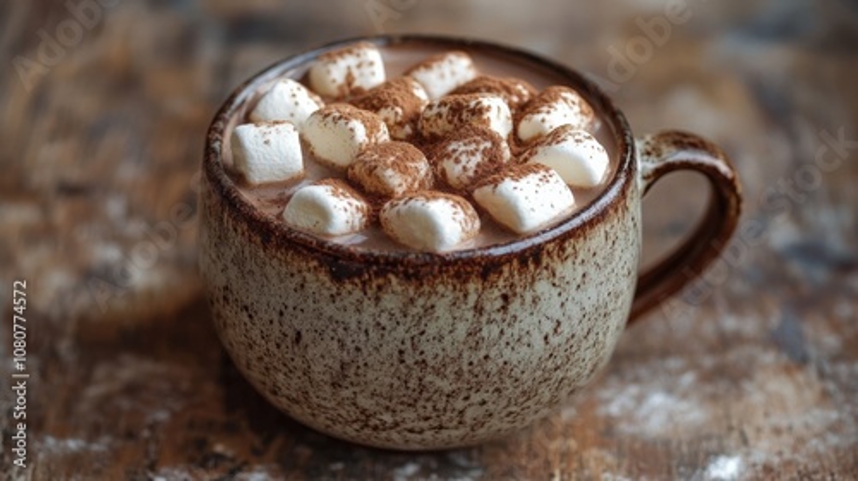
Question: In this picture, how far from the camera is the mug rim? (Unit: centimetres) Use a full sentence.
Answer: The estimated depth of the mug rim from the camera is 39.8 cm.

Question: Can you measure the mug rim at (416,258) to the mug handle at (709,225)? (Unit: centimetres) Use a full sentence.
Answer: The distance of the mug rim at (416,258) from the mug handle at (709,225) is about 9.9 cm.

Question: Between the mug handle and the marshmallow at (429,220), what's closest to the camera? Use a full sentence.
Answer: Comparing the mug handle and the marshmallow at (429,220), the smaller distance from the camera belongs to the marshmallow.

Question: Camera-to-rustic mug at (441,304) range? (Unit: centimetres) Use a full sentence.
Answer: Looking through the camera, the rustic mug at (441,304) is about 40.2 cm away.

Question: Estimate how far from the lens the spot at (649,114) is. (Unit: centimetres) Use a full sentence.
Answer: From the viewpoint of this photo, the spot at (649,114) is 58.8 cm away.

